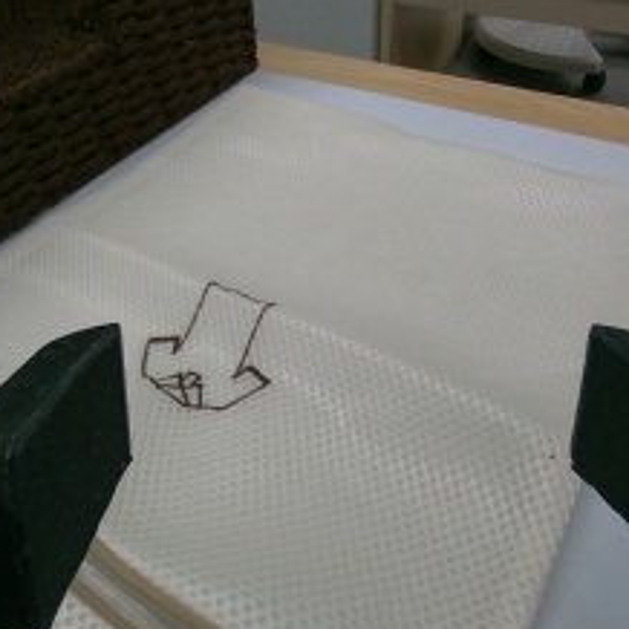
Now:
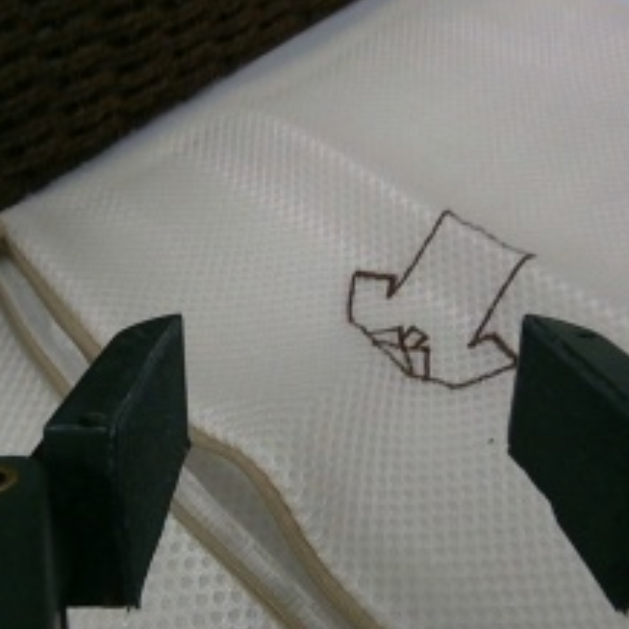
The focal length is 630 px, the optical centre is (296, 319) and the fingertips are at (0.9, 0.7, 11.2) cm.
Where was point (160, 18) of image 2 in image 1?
out of view
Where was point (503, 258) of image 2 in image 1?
[251, 308]
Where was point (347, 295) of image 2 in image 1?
[142, 357]
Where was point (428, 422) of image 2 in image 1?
[199, 437]
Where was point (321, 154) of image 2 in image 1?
[120, 255]
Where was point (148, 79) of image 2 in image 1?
out of view
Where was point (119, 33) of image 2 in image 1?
out of view
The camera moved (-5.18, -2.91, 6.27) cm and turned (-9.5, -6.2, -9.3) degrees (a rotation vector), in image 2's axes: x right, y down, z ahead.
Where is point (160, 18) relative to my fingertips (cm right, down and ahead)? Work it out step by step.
Same point in image 1: out of view, so can't triangulate
Depth by eye ≈ 24.4 cm
Right of the camera = (x - centre x) * depth / focal length = (160 - 296) * 24.4 / 630 = -5.3 cm
Down from the camera = (y - centre y) * depth / focal length = (18 - 319) * 24.4 / 630 = -11.7 cm
Offset = (right, down, depth) - fingertips = (-5.3, -11.7, 24.4) - (0.9, 0.7, 11.2) = (-6.2, -12.4, 13.2) cm
Would closing now pinch that exact spot? no
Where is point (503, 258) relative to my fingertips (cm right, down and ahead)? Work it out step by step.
Same point in image 1: (251, 308)
Lens distortion: small
Corrected for the turn = (251, 308) rotated by (9.5, 6.2, 9.3) degrees = (330, 201)
Shift in x = 330 - 503 = -173 px
Pixels from centre = 330 - 296 = 34 px
Depth = (focal length * move right - pixels from centre * move ahead) / shift = (630 * (-5.18) - 34 * 6.27) / (-173) = (-3263.4 - 213.18) / (-173) = -3476.58 / (-173) = 20.1 cm
Right of the camera = (x - centre x) * depth / focal length = (503 - 296) * 20.1 / 630 = 6.6 cm
Down from the camera = (y - centre y) * depth / focal length = (258 - 319) * 20.1 / 630 = -1.9 cm
Offset = (right, down, depth) - fingertips = (6.6, -1.9, 20.1) - (0.9, 0.7, 11.2) = (5.7, -2.6, 8.9) cm
Would closing now pinch that exact spot? no
